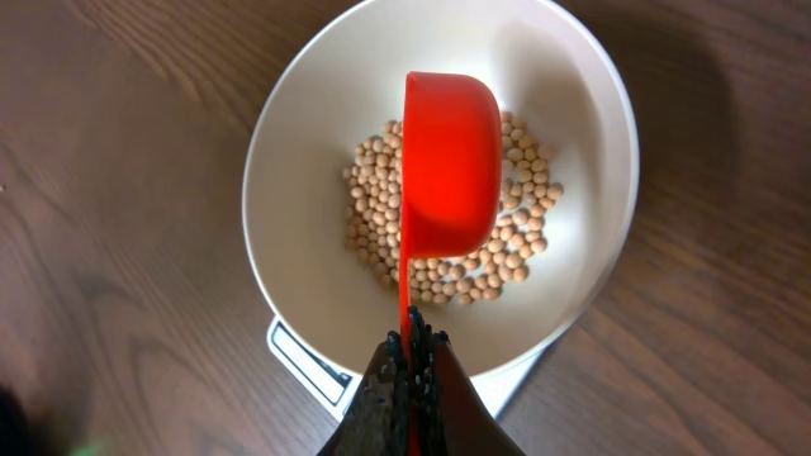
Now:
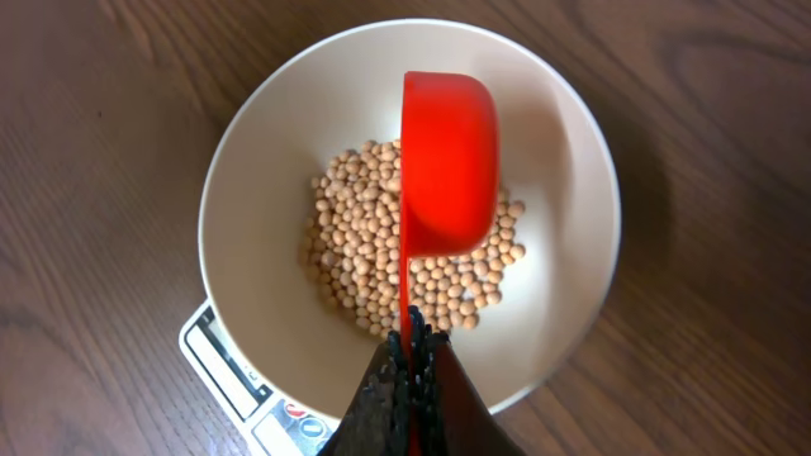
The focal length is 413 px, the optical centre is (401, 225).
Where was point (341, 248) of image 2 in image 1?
[384, 228]
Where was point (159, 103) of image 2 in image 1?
[214, 139]
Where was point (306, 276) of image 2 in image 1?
[356, 261]
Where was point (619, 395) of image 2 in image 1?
[710, 327]
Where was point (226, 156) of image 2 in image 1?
[256, 165]
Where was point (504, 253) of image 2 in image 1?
[542, 197]
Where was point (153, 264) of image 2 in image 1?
[237, 280]
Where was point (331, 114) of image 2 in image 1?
[344, 104]
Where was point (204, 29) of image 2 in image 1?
[237, 64]
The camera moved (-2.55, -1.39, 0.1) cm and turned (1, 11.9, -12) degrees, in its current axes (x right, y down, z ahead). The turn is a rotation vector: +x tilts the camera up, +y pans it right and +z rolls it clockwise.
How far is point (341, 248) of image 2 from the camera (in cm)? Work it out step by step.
Match in image 1: (384, 228)
Lens distortion: small
With the camera's turn undone = (384, 228) rotated by (-1, -11.9, 12) degrees = (296, 223)
Parallax in x = 296 - 341 = -45 px
Pixels from centre = 296 - 401 = -105 px
Depth = (focal length * move right - pixels from centre * move ahead) / parallax = (413 * (-2.55) - (-105) * 0.1) / (-45) = (-1053.15 - (-10.5)) / (-45) = -1042.65 / (-45) = 23.2 cm
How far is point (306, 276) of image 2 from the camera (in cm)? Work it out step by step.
Match in image 1: (356, 261)
Lens distortion: small
With the camera's turn undone = (356, 261) rotated by (-1, -11.9, 12) degrees = (259, 250)
Parallax in x = 259 - 306 = -47 px
Pixels from centre = 259 - 401 = -142 px
Depth = (focal length * move right - pixels from centre * move ahead) / parallax = (413 * (-2.55) - (-142) * 0.1) / (-47) = (-1053.15 - (-14.2)) / (-47) = -1038.95 / (-47) = 22.1 cm
